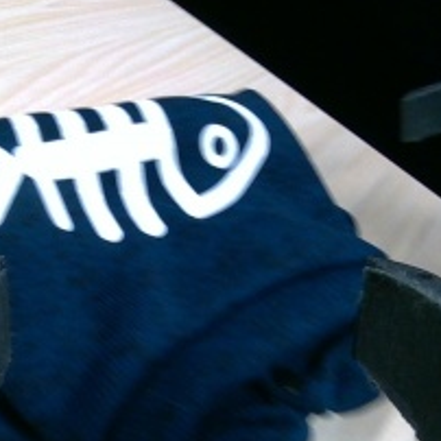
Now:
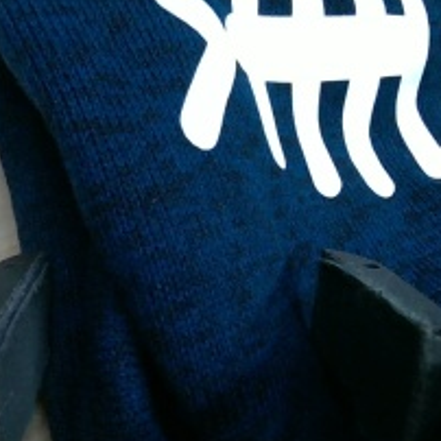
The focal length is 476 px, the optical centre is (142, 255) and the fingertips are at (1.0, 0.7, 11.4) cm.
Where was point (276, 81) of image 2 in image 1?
[61, 179]
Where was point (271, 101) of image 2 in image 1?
[59, 191]
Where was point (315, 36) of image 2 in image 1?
[81, 147]
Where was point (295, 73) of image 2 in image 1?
[73, 171]
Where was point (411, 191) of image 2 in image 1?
[178, 228]
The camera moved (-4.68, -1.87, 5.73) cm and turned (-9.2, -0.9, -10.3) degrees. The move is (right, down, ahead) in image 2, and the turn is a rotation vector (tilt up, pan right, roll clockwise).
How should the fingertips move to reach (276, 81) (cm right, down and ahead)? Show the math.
Match in image 1: (61, 179)
Lens distortion: small
With the camera's turn undone = (61, 179) rotated by (9.2, 0.9, 10.3) degrees = (88, 85)
Shift in x = 88 − 276 = -188 px
Pixels from centre = 88 − 142 = -54 px
Depth = (focal length × move right − pixels from centre × move ahead) ÷ shift = (476 × (-4.68) − (-54) × 5.73) ÷ (-188) = (-2227.68 − (-309.42)) ÷ (-188) = -1918.26 ÷ (-188) = 10.2 cm
Right of the camera = (x − centre x) × depth ÷ focal length = (276 − 142) × 10.2 ÷ 476 = 2.9 cm
Down from the camera = (y − centre y) × depth ÷ focal length = (81 − 255) × 10.2 ÷ 476 = -3.7 cm
From the fingertips = (right, down, depth) − fingertips = (2.9, -3.7, 10.2) − (1.0, 0.7, 11.4) = (1.9, -4.4, -1.2) cm
Would closing now pinch that exact spot? no
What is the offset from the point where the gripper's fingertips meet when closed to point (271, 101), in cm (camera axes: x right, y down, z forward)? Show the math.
Match in image 1: (59, 191)
Lens distortion: small
With the camera's turn undone = (59, 191) rotated by (9.2, 0.9, 10.3) degrees = (84, 98)
Shift in x = 84 − 271 = -187 px
Pixels from centre = 84 − 142 = -58 px
Depth = (focal length × move right − pixels from centre × move ahead) ÷ shift = (476 × (-4.68) − (-58) × 5.73) ÷ (-187) = (-2227.68 − (-332.34)) ÷ (-187) = -1895.34 ÷ (-187) = 10.1 cm
Right of the camera = (x − centre x) × depth ÷ focal length = (271 − 142) × 10.1 ÷ 476 = 2.7 cm
Down from the camera = (y − centre y) × depth ÷ focal length = (101 − 255) × 10.1 ÷ 476 = -3.3 cm
From the fingertips = (right, down, depth) − fingertips = (2.7, -3.3, 10.1) − (1.0, 0.7, 11.4) = (1.7, -4.0, -1.3) cm
Would closing now pinch that exact spot? no
